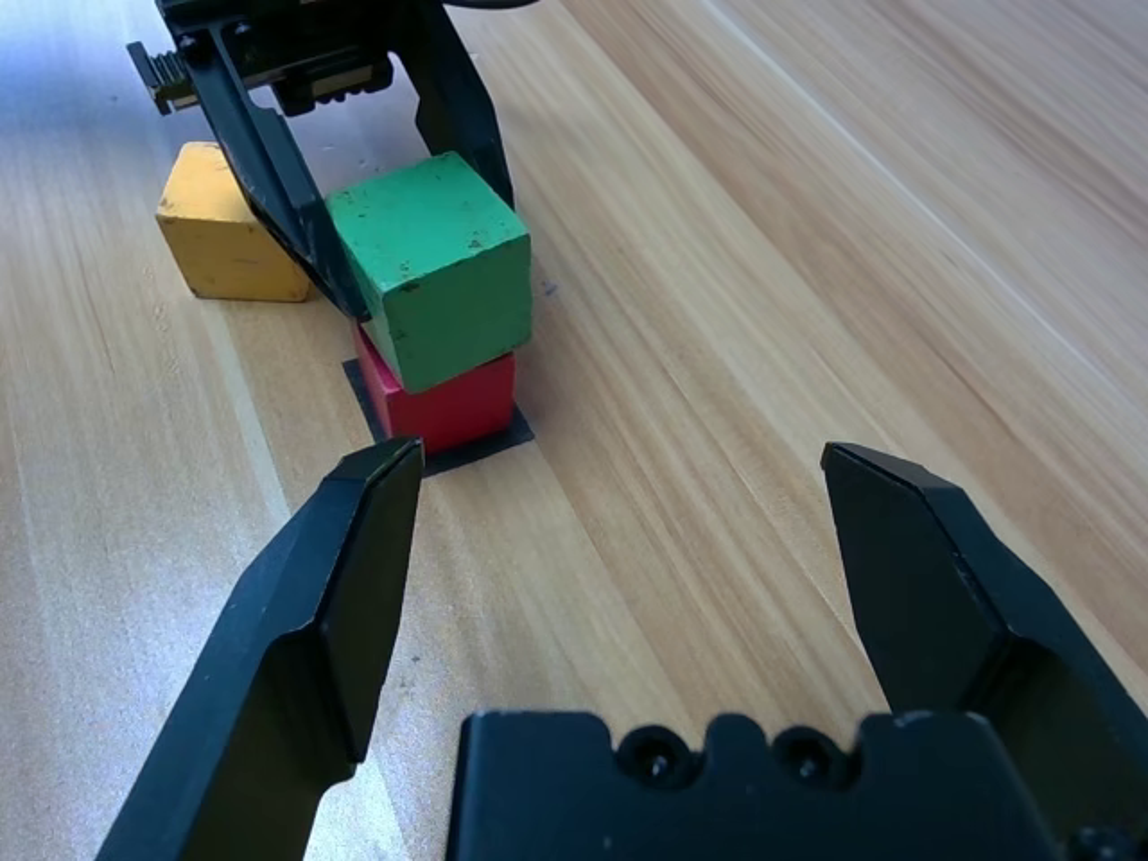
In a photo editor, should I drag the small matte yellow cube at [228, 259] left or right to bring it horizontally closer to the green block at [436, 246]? right
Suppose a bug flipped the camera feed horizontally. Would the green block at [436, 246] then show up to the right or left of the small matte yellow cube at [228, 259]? left
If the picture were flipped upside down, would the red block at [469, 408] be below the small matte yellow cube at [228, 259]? no
